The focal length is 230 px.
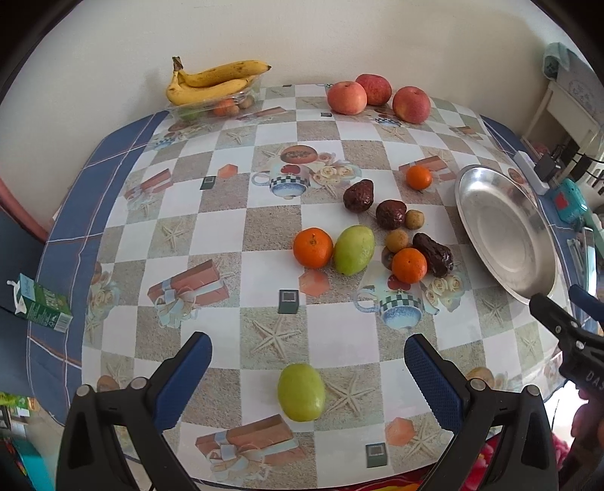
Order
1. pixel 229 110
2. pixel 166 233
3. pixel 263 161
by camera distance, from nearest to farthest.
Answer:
pixel 166 233
pixel 263 161
pixel 229 110

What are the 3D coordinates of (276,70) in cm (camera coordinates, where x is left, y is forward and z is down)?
(6.5, 37.5, -43.4)

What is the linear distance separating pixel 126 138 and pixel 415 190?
63.3cm

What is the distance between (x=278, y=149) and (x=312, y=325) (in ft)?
0.820

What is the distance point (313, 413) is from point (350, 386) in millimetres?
49

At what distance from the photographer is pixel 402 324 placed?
0.210 meters

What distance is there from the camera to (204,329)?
0.209m

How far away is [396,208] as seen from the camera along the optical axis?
234 millimetres

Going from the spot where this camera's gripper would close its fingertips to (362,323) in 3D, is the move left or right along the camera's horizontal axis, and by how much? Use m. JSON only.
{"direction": "right", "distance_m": 0.054}

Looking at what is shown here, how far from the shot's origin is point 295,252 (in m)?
0.218

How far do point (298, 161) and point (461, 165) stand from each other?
0.270 metres

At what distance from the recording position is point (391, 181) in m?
0.285

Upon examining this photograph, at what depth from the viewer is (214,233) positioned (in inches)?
9.94

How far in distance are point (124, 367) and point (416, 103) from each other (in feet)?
1.935

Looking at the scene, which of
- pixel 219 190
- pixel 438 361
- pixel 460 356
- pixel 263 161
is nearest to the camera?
pixel 438 361

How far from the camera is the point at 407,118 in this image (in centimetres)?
33.8

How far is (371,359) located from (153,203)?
1.120 ft

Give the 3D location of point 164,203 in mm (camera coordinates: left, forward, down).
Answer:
(199, 274, -88)

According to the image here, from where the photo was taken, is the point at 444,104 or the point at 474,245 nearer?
the point at 474,245

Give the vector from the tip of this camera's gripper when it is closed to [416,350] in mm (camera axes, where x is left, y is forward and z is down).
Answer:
(-52, -35, 5)

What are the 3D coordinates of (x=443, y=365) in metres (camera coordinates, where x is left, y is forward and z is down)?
(-0.056, 0.076, 0.041)

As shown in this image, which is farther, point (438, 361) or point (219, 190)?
point (219, 190)

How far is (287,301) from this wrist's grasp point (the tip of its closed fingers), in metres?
0.092

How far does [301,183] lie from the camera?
11.11 inches

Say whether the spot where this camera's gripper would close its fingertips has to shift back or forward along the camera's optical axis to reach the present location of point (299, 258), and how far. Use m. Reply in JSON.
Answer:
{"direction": "forward", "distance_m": 0.087}

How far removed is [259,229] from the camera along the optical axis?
0.833ft

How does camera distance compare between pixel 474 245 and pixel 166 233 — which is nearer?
pixel 474 245
